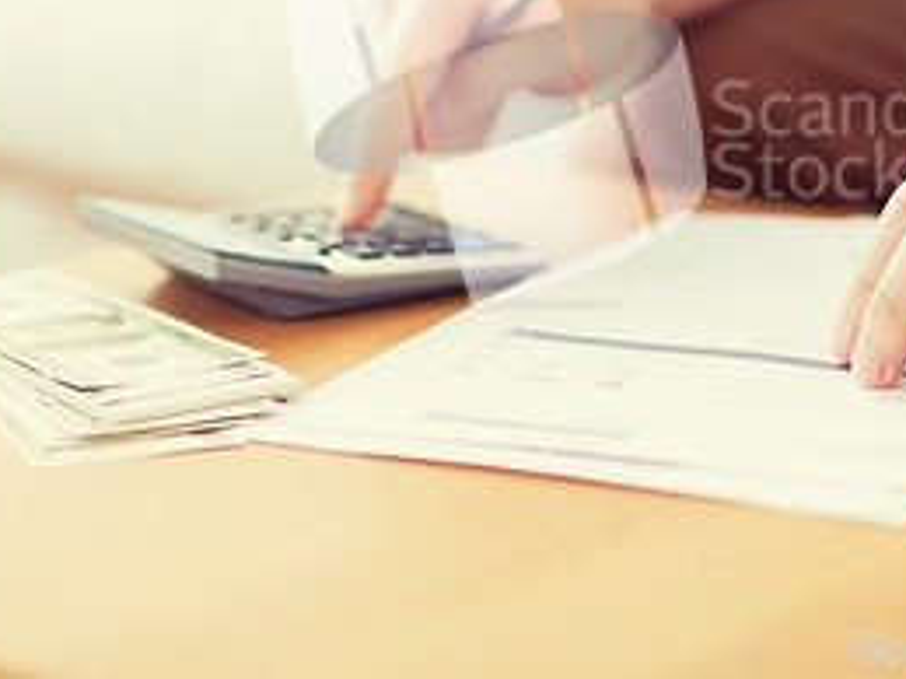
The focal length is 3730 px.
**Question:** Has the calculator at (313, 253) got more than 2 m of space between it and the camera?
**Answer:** no

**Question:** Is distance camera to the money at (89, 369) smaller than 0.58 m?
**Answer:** no

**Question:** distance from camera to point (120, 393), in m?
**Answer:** 1.15 m

